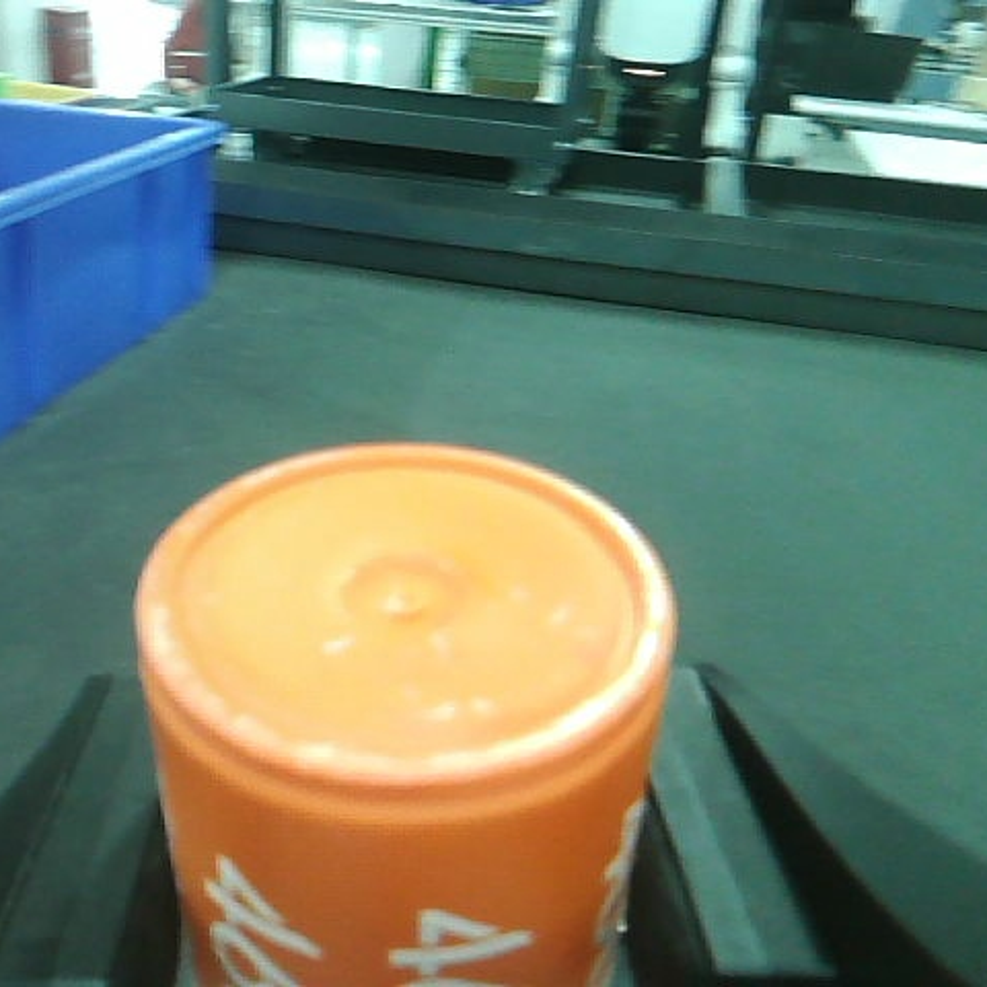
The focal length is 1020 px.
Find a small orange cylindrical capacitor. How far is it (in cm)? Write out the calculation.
Position in the image: (408, 681)
Edges: (151, 715), (661, 715)
Size in the image = 661 - 151 = 510 px
Actual size: about 4.2 cm
Distance = focal length * actual size / size in the image = 1020 * 4.2 / 510 = 8.4 cm
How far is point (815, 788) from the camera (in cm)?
8.6
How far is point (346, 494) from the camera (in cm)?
10.5
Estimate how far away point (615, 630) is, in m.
0.09
